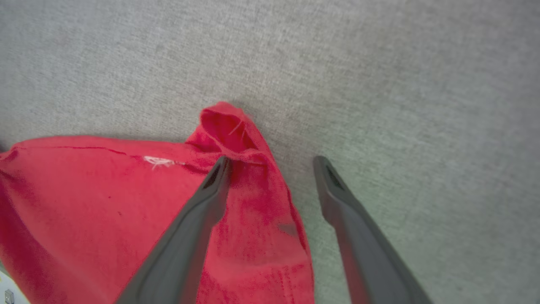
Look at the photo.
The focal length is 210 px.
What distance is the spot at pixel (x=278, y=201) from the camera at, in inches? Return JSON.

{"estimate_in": 4.4}

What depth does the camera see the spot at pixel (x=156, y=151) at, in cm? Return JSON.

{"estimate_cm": 11.8}

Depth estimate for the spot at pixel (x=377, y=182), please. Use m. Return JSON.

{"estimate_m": 0.103}

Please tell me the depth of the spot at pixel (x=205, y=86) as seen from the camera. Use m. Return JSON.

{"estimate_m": 0.112}

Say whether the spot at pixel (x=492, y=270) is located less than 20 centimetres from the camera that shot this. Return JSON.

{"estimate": true}

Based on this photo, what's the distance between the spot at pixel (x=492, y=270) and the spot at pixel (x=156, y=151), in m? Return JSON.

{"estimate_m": 0.197}

